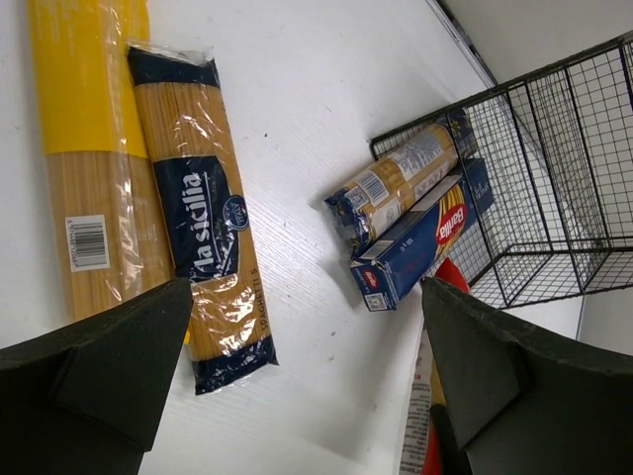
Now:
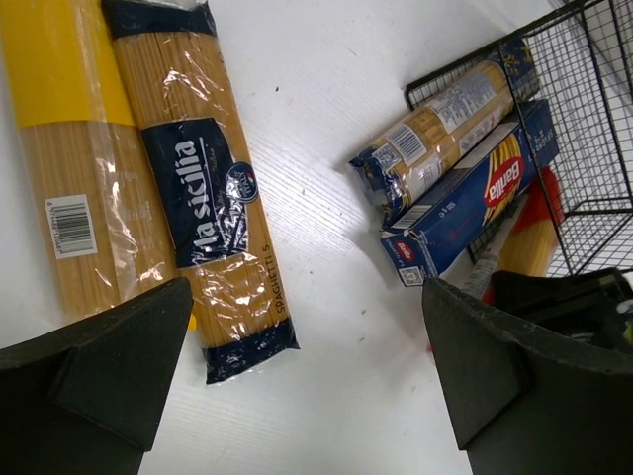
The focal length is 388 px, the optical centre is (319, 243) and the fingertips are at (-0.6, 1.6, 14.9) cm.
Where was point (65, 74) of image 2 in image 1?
[94, 111]
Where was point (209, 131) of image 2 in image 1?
[212, 166]
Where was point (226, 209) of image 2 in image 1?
[222, 235]
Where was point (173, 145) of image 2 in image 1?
[181, 177]
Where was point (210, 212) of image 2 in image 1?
[209, 237]
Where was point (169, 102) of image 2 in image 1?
[180, 140]
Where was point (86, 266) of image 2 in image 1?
[98, 280]
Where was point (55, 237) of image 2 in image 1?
[72, 251]
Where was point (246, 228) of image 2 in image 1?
[238, 252]
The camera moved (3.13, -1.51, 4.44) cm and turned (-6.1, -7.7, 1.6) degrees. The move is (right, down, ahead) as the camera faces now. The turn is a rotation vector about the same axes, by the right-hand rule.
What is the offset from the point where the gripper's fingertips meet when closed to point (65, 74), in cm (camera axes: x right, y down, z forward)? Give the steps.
Match in image 1: (94, 111)
Lens distortion: small
Without the rotation = (94, 111) rotated by (6.1, 7.7, -1.6) degrees = (148, 79)
Disparity in x = 148 - 65 = 83 px
Pixels from centre = 148 - 319 = -171 px
Depth = (focal length * move right - pixels from centre * move ahead) / disparity = (388 * 3.13 - (-171) * 4.44) / 83 = (1214.44 - (-759.24)) / 83 = 1973.68 / 83 = 23.8 cm
Right of the camera ~ -15.8 cm
Down from the camera ~ -10.4 cm
From the fingertips = (right, down, depth) - fingertips = (-15.8, -10.4, 23.8) - (-0.6, 1.6, 14.9) = (-15.2, -12.0, 8.9) cm
Would the fingertips close on that exact spot? no
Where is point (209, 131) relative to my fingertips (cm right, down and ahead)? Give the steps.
Match in image 1: (212, 166)
Lens distortion: small
Without the rotation = (212, 166) rotated by (6.1, 7.7, -1.6) degrees = (262, 127)
Disparity in x = 262 - 209 = 53 px
Pixels from centre = 262 - 319 = -57 px
Depth = (focal length * move right - pixels from centre * move ahead) / disparity = (388 * 3.13 - (-57) * 4.44) / 53 = (1214.44 - (-253.08)) / 53 = 1467.52 / 53 = 27.7 cm
Right of the camera = (x - centre x) * depth / focal length = (209 - 319) * 27.7 / 388 = -7.9 cm
Down from the camera = (y - centre y) * depth / focal length = (131 - 243) * 27.7 / 388 = -8.0 cm
From the fingertips = (right, down, depth) - fingertips = (-7.9, -8.0, 27.7) - (-0.6, 1.6, 14.9) = (-7.3, -9.6, 12.8) cm
Would the fingertips close on that exact spot? no
